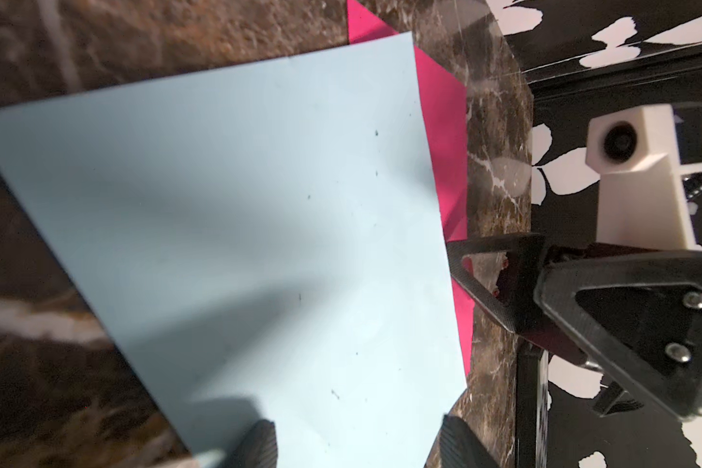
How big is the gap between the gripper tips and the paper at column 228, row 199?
The fingertips are 2.8 in from the paper at column 228, row 199.
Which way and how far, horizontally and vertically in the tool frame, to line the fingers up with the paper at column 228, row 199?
In gripper coordinates, pointing the fingers straight at the paper at column 228, row 199 calls for a shift of 1.3 in to the left and 2.4 in up.
